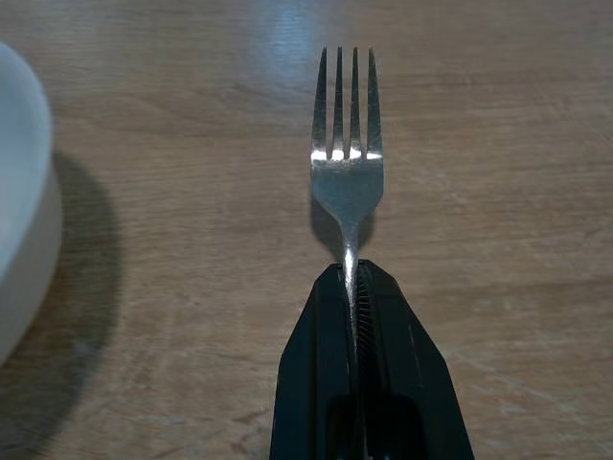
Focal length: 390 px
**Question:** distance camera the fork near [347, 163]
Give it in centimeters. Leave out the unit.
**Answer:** 11.7

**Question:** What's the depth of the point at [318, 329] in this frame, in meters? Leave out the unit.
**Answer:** 0.076

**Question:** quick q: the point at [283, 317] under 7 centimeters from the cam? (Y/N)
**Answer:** N

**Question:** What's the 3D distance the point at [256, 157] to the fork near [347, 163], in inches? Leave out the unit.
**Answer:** 1.8

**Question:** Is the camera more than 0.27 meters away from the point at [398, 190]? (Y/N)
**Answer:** N

